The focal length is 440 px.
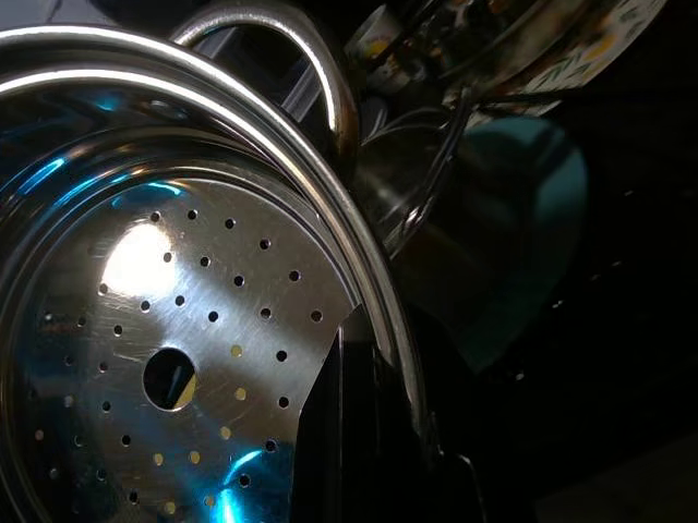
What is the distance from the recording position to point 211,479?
149 millimetres

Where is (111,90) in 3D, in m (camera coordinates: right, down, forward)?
(-0.060, -0.041, 0.111)

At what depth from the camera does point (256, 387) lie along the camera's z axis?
0.477 feet

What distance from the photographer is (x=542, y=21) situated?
1.106ft

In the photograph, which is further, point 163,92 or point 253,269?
point 253,269

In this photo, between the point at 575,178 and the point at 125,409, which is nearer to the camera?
the point at 125,409

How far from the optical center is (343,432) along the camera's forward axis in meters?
0.07

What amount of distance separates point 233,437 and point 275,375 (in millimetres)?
27

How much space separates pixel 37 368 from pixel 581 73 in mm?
367

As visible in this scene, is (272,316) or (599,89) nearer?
(272,316)

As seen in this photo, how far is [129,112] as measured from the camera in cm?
12.6

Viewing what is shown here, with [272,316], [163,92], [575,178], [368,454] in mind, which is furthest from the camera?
[575,178]

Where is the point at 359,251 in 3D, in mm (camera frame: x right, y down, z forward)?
(2, 0, 82)

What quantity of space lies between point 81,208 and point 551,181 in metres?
0.24

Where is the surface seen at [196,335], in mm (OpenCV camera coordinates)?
(-52, 28, 152)

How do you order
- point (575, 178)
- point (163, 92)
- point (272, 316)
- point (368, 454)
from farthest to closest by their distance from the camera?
point (575, 178), point (272, 316), point (163, 92), point (368, 454)

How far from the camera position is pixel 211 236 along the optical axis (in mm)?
150

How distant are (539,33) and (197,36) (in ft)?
1.04

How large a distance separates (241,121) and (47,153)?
0.09 metres

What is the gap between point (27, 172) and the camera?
0.483 feet

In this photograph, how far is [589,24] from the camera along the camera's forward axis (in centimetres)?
33.8

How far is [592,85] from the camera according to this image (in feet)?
0.99
